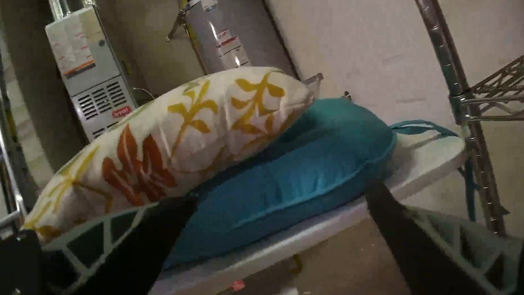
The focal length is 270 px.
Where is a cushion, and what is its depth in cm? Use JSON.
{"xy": [337, 148], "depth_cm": 29.9}
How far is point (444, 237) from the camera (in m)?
0.070
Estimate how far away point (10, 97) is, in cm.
134.7
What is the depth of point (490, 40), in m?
0.711
